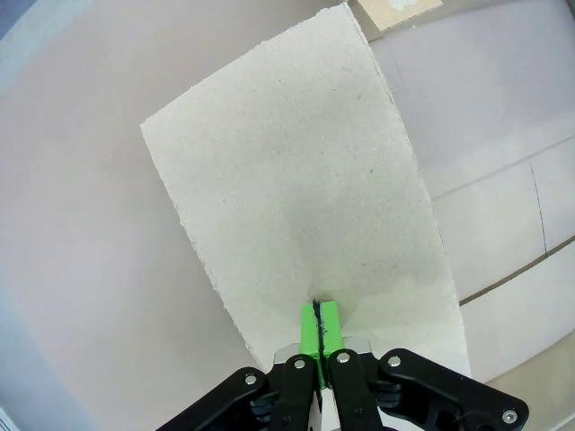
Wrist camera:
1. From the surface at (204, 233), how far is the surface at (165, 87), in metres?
It's about 0.143 metres.
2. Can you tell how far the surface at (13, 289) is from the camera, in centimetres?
I'd say 30.7 centimetres.
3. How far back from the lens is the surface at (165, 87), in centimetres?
Around 22.5 centimetres.
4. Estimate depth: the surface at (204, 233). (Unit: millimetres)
149 millimetres or so.
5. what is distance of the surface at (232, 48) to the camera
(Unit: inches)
It's 8.4 inches away.
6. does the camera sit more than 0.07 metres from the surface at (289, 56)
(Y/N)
Y.
